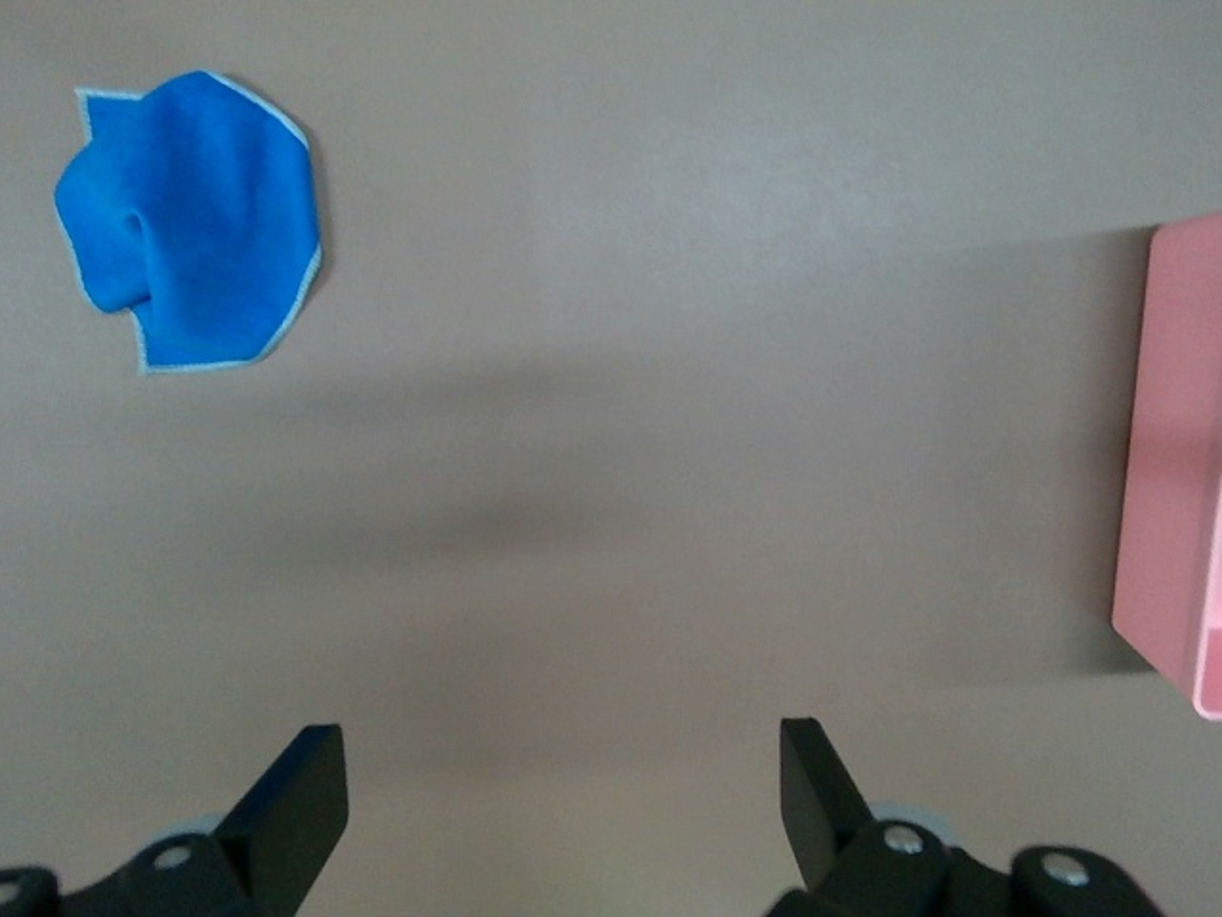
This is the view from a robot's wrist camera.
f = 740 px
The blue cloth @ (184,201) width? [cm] 15.9 cm, roughly.
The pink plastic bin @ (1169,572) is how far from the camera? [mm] That's 490 mm.
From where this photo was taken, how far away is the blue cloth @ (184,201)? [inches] Roughly 18.3 in from the viewpoint.
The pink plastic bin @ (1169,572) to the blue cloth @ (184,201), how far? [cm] Estimated: 68.8 cm.
